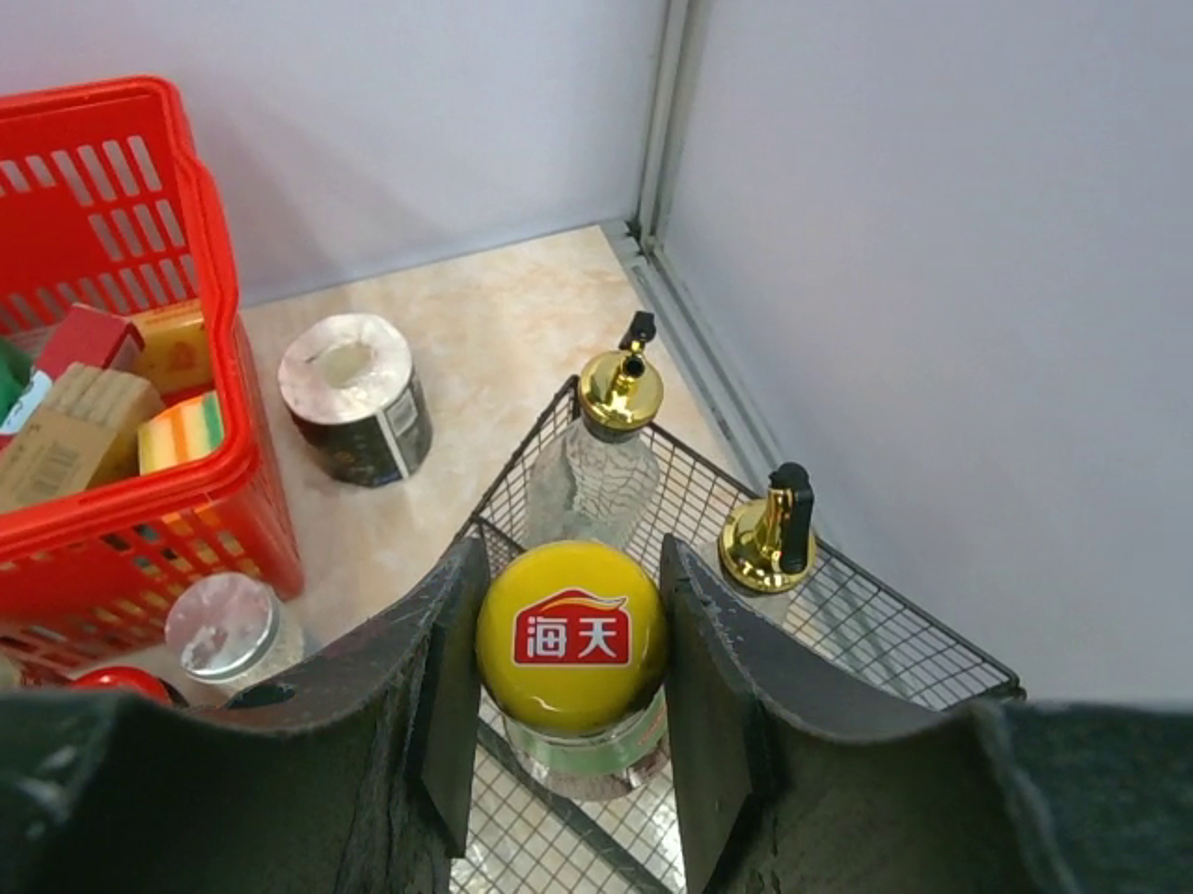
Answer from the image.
Question: Please report the distance between the lens and the yellow-capped sauce bottle at pixel (x=569, y=624). [cm] Return JSON.
Answer: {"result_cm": 11.8}

Question: For a two-finger grasp, how wide is the yellow-capped sauce bottle at pixel (x=569, y=624), in cm? Return JSON.
Answer: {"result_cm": 3.0}

Question: Measure how far the gold-collared bottle at pixel (x=593, y=479) and the yellow-capped sauce bottle at pixel (x=569, y=624) are from each other. [cm] Return JSON.
Answer: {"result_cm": 22.8}

